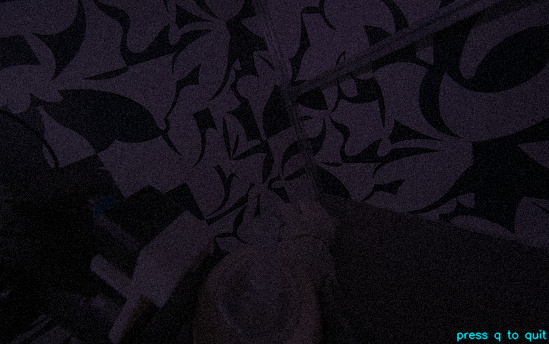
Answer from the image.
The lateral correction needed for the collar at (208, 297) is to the left.
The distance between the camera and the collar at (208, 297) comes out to 83 millimeters.
